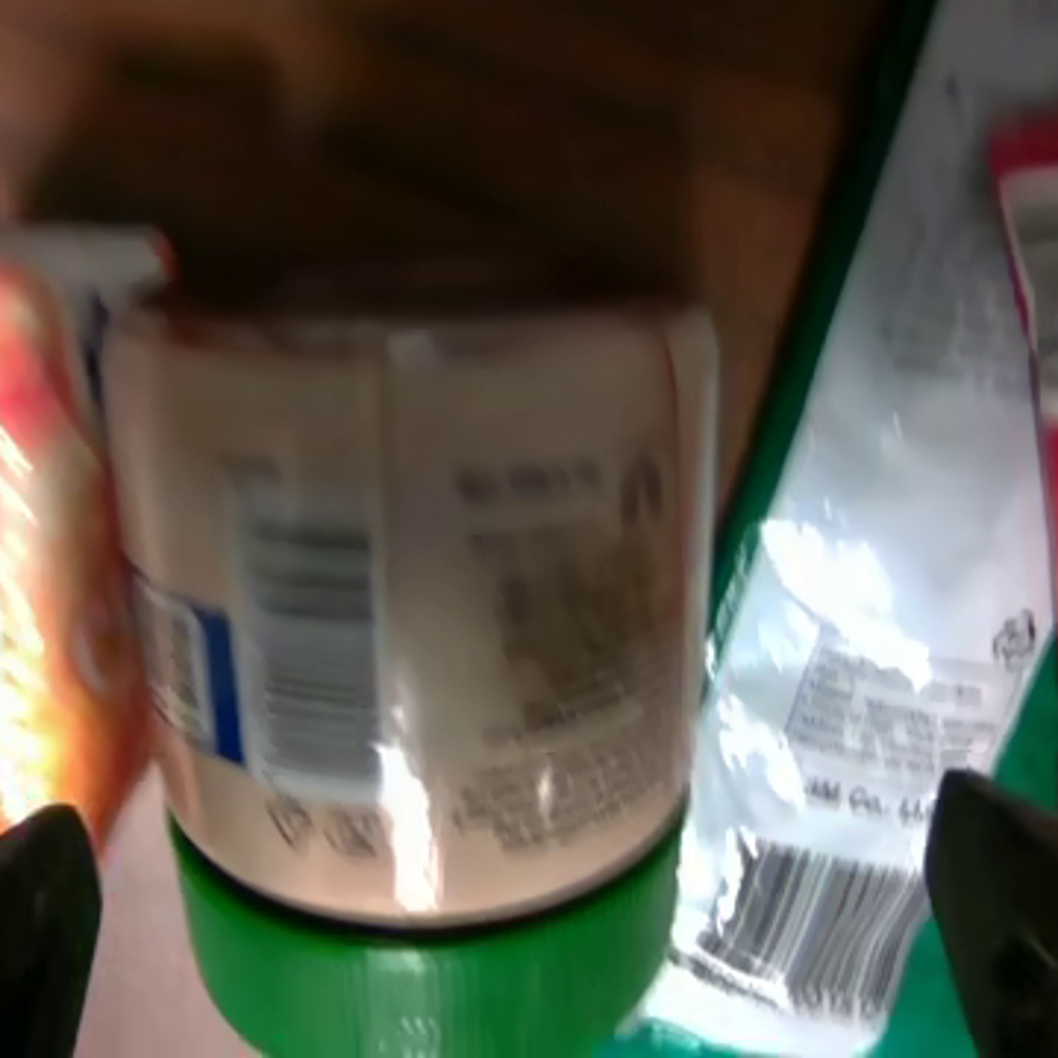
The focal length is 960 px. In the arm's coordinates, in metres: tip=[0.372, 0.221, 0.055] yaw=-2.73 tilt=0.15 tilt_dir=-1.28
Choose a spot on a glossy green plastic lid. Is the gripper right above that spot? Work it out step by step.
Glossy green plastic lid: pixel (527, 985)
Where the gripper would land: (484, 873)
Offset right in the picture ~ 0.005 m
Offset up in the picture ~ -0.014 m
Picture right, in the arm's axes = (cos(yaw), sin(yaw)) = (cos(-2.73), sin(-2.73)) = (-0.916, -0.400)
Picture up, in the arm's axes = (-sin(yaw), cos(yaw)) = (0.400, -0.916)
Move = offset right * picture right + offset up * picture up = 0.005 * (-0.916, -0.400) + (-0.014) * (0.400, -0.916) = (-0.010, 0.011) m
New position = tip + move = (0.372, 0.221) + (-0.010, 0.011) = (0.362, 0.232) m
Distance to move = sqrt((-0.010)**2 + 0.011**2) = 0.015 m
Lined up (within 0.02 m)? 0.015 < 0.02, so yes
